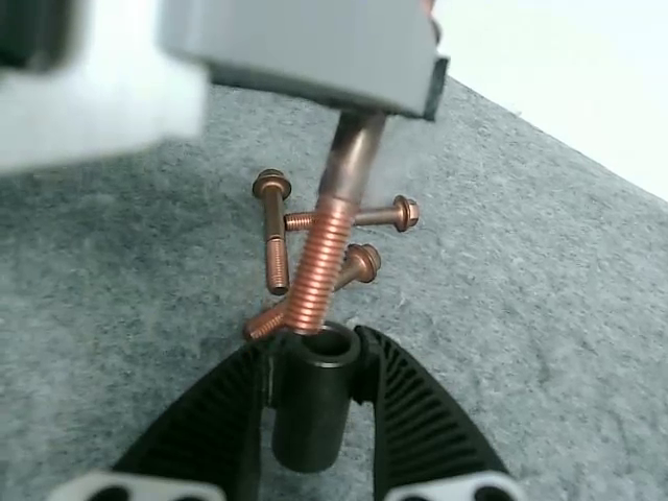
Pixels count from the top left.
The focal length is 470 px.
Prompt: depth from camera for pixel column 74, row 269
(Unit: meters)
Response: Pixel column 74, row 269 sits about 0.19 meters away.

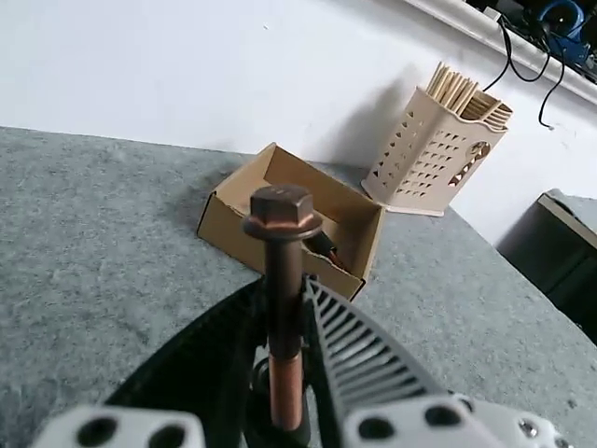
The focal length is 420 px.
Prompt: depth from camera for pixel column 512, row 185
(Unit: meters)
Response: Pixel column 512, row 185 sits about 0.95 meters away.

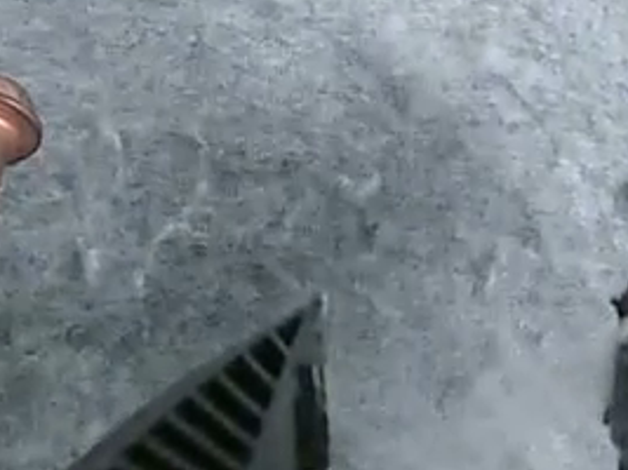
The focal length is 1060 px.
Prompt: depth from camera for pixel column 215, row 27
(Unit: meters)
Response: Pixel column 215, row 27 sits about 0.26 meters away.

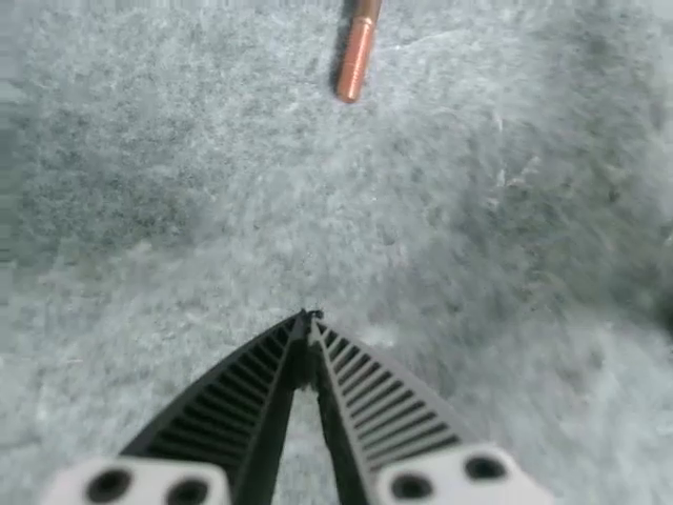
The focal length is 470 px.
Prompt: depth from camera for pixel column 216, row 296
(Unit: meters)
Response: Pixel column 216, row 296 sits about 0.18 meters away.

